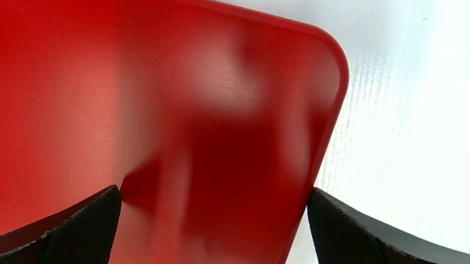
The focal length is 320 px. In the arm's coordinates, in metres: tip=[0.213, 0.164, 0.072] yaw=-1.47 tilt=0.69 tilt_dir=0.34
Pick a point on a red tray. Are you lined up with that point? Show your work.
Red tray: at (99, 79)
Where the gripper would land if lowered straight down: (215, 192)
Gap right in the image ≈ -0.054 m
Gap up in the image ≈ 0.054 m
Image right, in the arm's axes = (cos(yaw), sin(yaw)) = (cos(-1.47), sin(-1.47)) = (0.101, -0.995)
Image up, in the arm's axes = (-sin(yaw), cos(yaw)) = (0.995, 0.101)
Move = gap right × image right + gap up × image up = -0.054 × (0.101, -0.995) + 0.054 × (0.995, 0.101) = (0.048, 0.059) m
Target = tip + move = (0.213, 0.164) + (0.048, 0.059) = (0.261, 0.223) m
Distance to move = √(0.048² + 0.059²) = 0.076 m
Lined up (within 0.02 m)? 0.076 ≥ 0.02, so no
